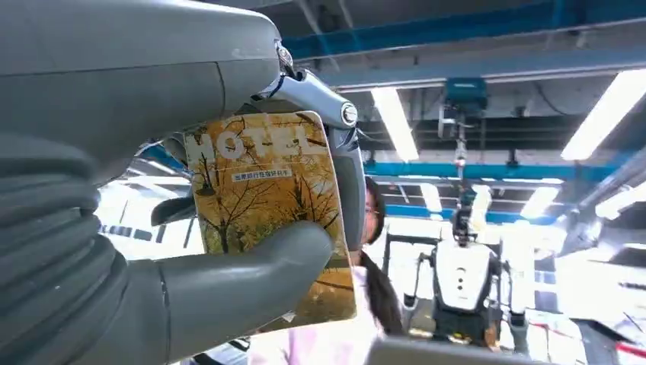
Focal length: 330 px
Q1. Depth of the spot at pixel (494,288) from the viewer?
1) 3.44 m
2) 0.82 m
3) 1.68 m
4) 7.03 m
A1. 3) 1.68 m

